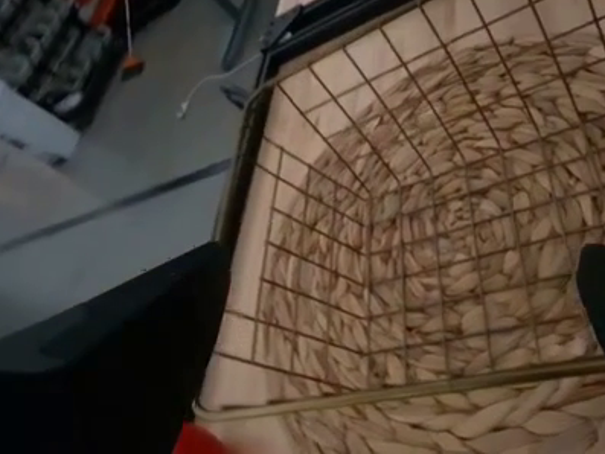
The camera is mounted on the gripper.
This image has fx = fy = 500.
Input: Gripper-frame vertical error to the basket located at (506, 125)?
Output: Down 30 millimetres.
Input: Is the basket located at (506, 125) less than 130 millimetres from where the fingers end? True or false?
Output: False.
